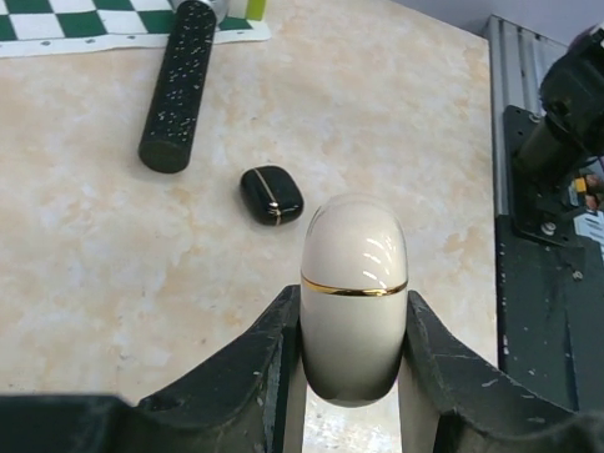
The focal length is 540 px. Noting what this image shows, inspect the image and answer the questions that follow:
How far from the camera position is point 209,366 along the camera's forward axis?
93 millimetres

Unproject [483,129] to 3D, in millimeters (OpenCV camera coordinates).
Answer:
(207, -110, 597)

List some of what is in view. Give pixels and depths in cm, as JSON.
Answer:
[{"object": "long black cylinder", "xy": [175, 91], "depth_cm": 45.3}, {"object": "cream oval capsule", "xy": [352, 253], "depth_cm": 10.5}, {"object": "charging case", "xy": [271, 195], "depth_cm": 42.8}]

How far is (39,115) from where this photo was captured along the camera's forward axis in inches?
17.57

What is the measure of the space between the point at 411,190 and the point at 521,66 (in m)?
0.324

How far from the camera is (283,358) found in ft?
0.324

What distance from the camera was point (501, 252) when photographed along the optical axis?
48.5 centimetres

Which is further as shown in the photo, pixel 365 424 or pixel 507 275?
pixel 507 275

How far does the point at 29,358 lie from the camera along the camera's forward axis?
334 mm

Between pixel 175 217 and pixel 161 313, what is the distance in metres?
0.081

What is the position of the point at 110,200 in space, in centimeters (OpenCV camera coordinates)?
(-14.1, -1.9, 41.5)

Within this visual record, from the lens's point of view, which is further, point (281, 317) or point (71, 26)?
point (71, 26)

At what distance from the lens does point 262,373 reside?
0.290 ft

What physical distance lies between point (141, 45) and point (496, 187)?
375 mm

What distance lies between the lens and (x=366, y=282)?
0.338ft

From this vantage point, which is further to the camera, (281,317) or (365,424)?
(365,424)

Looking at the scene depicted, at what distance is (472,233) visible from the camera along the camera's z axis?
1.615 ft

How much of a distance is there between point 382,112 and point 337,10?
0.179 meters
